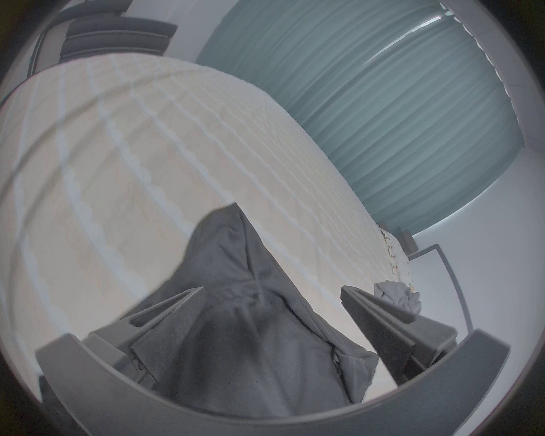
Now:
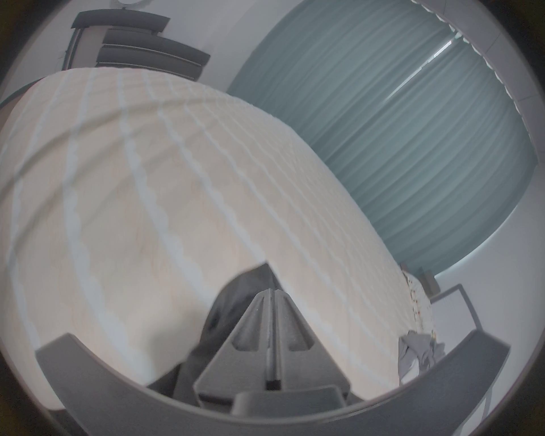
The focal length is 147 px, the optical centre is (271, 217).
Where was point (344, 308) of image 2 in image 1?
[313, 248]
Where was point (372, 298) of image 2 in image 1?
[344, 245]
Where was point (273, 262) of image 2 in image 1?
[241, 205]
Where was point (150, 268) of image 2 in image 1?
[141, 212]
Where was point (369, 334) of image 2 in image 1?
[341, 275]
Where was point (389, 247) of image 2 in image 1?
[367, 207]
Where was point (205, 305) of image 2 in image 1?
[185, 236]
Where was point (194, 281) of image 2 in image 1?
[176, 218]
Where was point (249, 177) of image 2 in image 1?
[219, 139]
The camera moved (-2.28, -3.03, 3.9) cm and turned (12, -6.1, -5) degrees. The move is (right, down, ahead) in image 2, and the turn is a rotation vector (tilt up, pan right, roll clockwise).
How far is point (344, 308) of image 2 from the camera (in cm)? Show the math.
Same point in image 1: (313, 248)
Lens distortion: too large to triangulate
Depth by eye ≈ 21.2 cm
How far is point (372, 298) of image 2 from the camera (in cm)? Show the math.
Same point in image 1: (344, 245)
Lens distortion: too large to triangulate
Depth by eye ≈ 30.5 cm
